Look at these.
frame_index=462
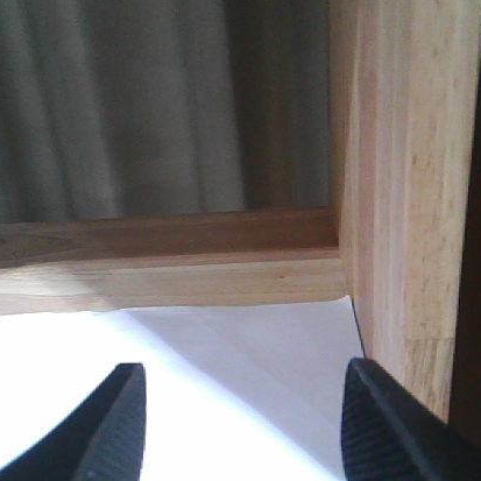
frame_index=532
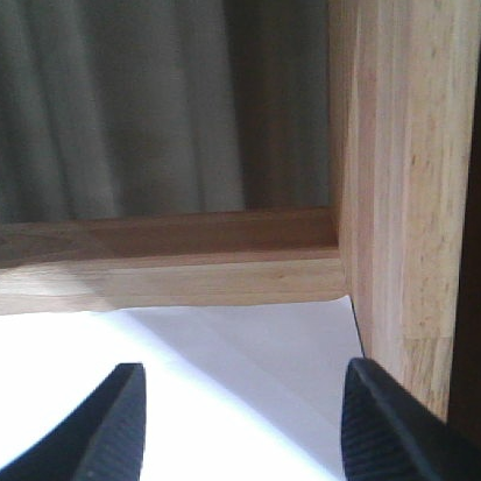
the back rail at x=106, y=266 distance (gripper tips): 0.285 m
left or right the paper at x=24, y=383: Left
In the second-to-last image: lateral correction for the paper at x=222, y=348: Left 0.009 m
